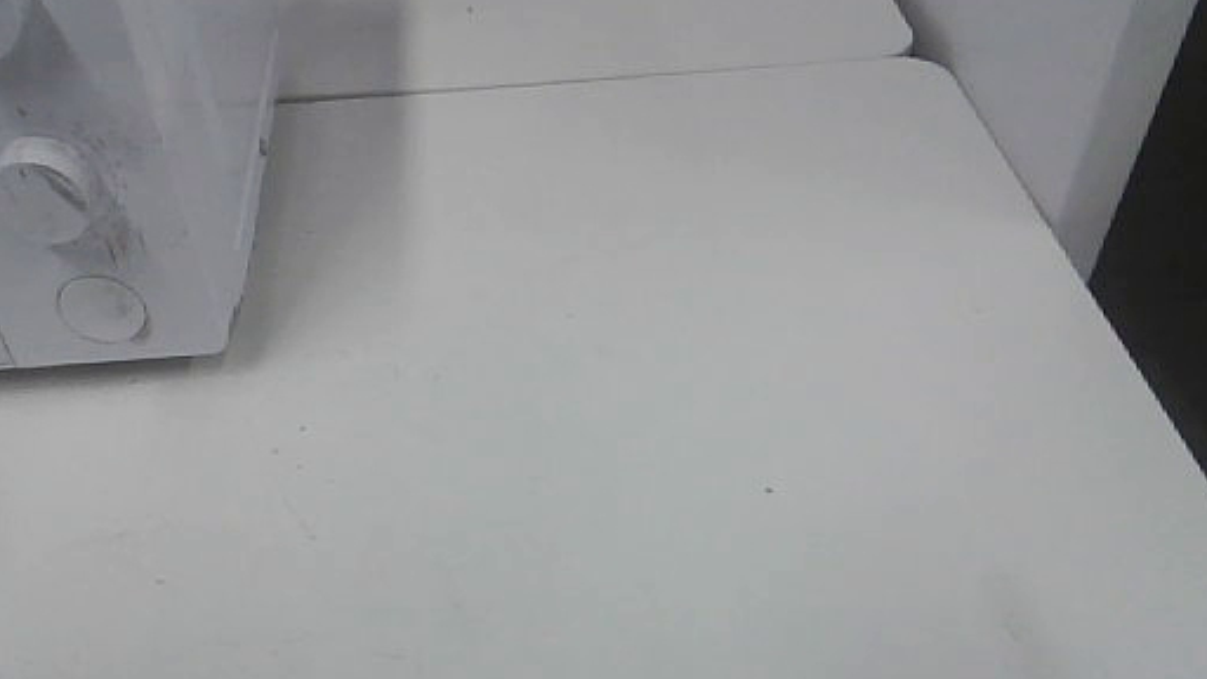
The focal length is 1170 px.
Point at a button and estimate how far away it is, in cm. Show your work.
Position in the image: (104, 310)
Edge pixels: (60, 310), (144, 310)
Apparent span = 144 - 60 = 84 px
Actual span ≈ 3.5 cm
Distance = focal length × actual span / apparent span = 1170 × 3.5 / 84 = 48.8 cm
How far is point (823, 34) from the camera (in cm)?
73.5
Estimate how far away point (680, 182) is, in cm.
63.6
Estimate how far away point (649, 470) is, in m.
0.496
